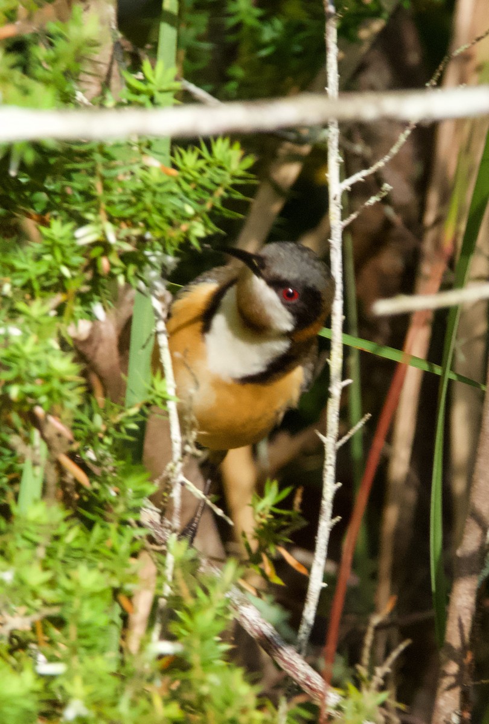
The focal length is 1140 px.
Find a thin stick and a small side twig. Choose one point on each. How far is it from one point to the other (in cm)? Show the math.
Thin stick: at (172, 393), depth: about 38.0 cm
Small side twig: at (255, 624), depth: about 37.6 cm
Gap in the image plane: about 8.1 cm
Depth gap = 38.0 - 37.6 = 0.4 cm
Total distance = sqrt(gap in the image plane^2 + depth gap^2) = sqrt(8.1^2 + 0.4^2) = 8.1 cm
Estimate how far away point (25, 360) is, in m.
0.319
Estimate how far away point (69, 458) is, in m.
0.358
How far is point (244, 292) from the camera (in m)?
0.498
